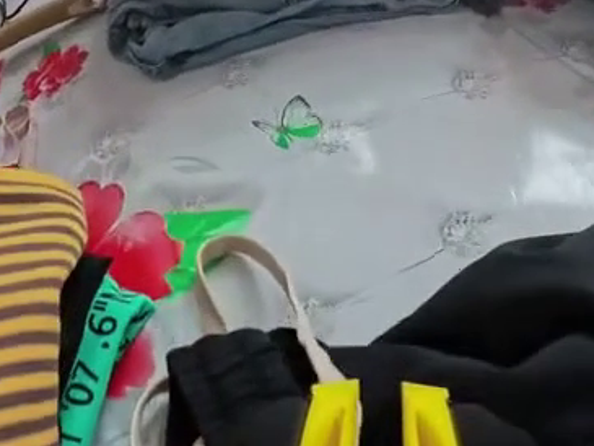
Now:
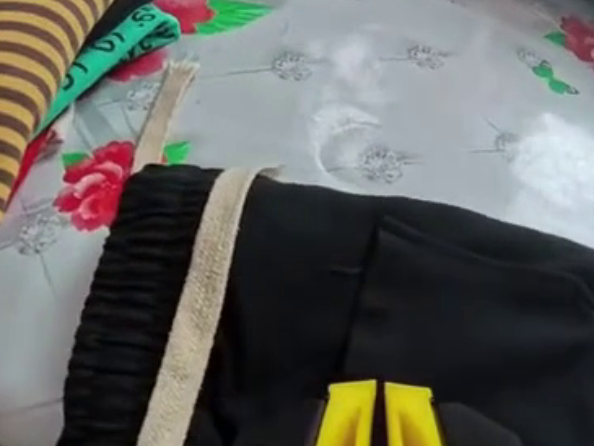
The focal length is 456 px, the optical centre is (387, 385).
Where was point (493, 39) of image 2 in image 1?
[539, 152]
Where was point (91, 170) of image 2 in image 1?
out of view
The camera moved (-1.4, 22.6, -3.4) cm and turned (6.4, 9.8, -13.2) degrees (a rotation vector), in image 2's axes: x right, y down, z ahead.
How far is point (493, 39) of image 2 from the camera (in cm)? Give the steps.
In image 1: (539, 152)
Lens distortion: too large to triangulate
Depth by eye ≈ 36.5 cm
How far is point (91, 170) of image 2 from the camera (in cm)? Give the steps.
In image 1: out of view, so can't triangulate
Depth by eye ≈ 25.2 cm
